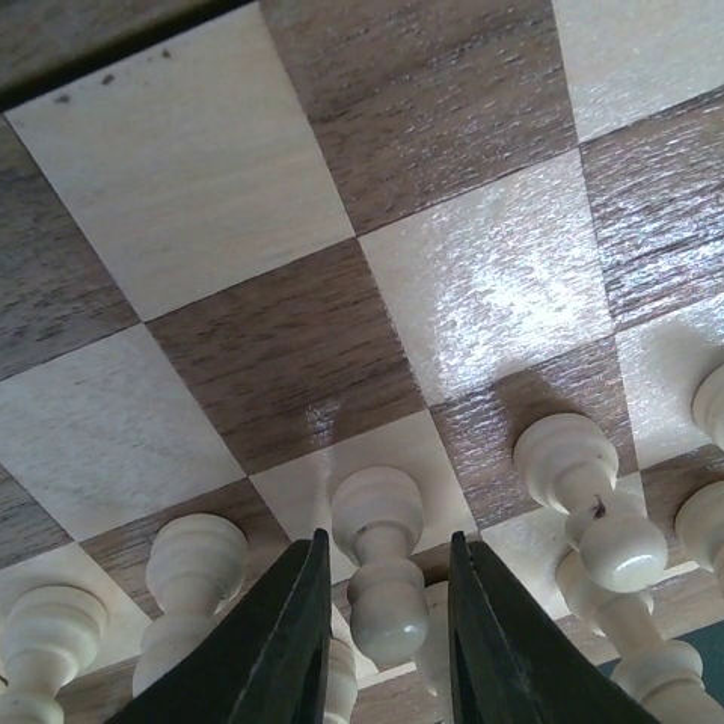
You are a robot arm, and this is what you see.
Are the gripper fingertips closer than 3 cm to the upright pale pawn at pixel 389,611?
Yep.

